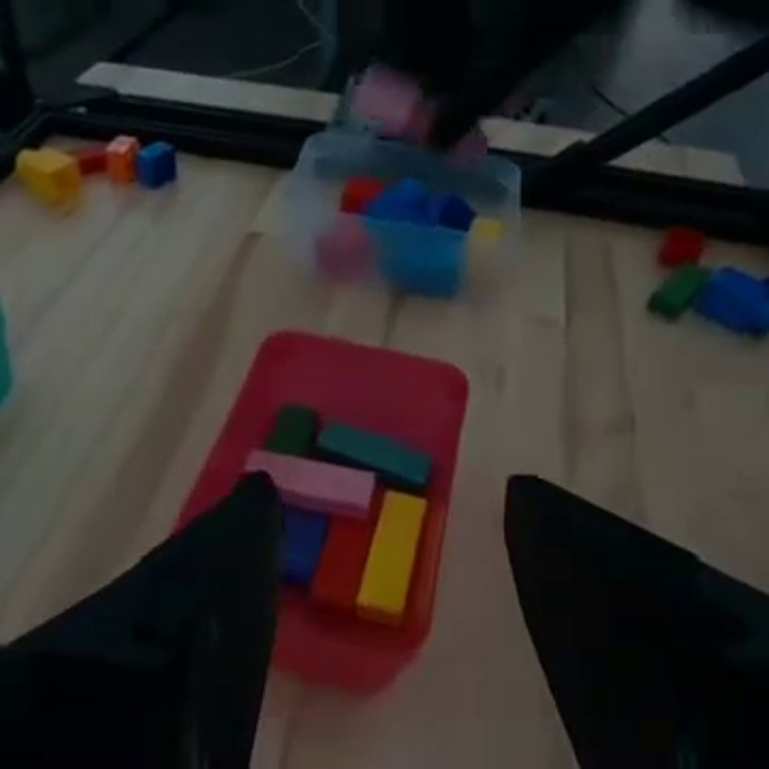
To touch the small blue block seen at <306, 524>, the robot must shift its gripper 0.029m to the left, 0.146m down and 0.240m forward.
